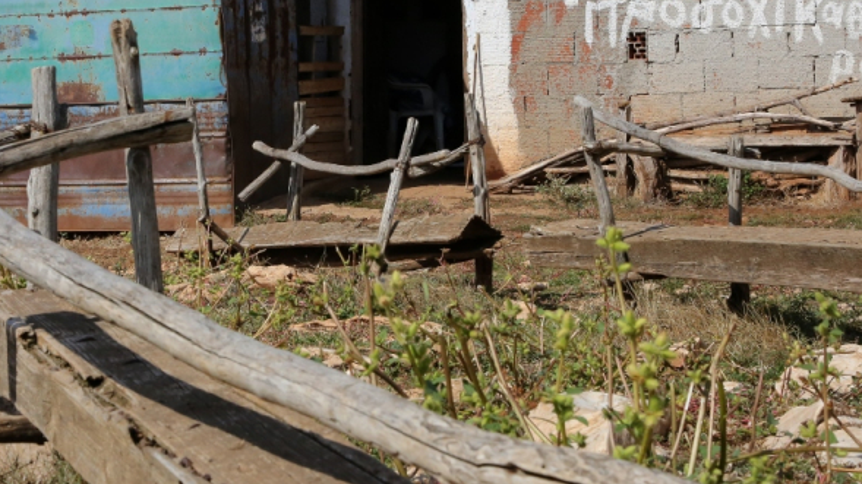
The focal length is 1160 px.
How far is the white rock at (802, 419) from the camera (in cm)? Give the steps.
Edge pixels: (777, 432), (824, 404)
Real size ≈ 18.8 cm
Apparent size = sqrt((824 - 777)^2 + (432 - 404)^2) = 55 px
Distance from the camera = focal length * real size / apparent size = 1160 * 18.8 / 55 = 396.5 cm
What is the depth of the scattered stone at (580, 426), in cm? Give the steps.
Edge pixels: (527, 417), (615, 436)
Real size ≈ 28.8 cm
Apparent size = sqrt((615 - 527)^2 + (436 - 417)^2) = 90 px
Distance from the camera = focal length * real size / apparent size = 1160 * 28.8 / 90 = 371.2 cm
